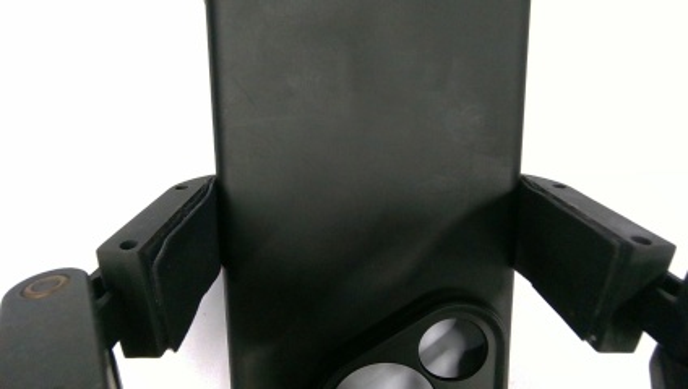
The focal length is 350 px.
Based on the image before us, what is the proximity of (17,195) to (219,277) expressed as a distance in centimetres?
6.2

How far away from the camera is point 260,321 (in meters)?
0.087

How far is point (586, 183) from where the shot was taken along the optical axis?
0.325 ft

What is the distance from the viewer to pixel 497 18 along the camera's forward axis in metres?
0.078

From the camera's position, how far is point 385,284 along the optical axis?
86 mm

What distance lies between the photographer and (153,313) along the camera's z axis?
0.206ft

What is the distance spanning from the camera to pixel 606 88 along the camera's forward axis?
9.5 centimetres

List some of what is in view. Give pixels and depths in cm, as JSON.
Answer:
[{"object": "matte black rectangular phone case", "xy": [365, 162], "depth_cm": 8.2}]

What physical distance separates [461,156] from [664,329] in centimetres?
4.7

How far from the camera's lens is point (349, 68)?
7.8 centimetres

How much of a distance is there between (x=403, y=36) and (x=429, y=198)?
0.037 metres

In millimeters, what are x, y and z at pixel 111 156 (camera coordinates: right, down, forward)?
(-64, -11, 96)

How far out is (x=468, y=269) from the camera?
8.6 cm

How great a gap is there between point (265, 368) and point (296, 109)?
64mm

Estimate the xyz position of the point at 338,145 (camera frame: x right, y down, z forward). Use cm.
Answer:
(-0.1, -1.1, 8.1)
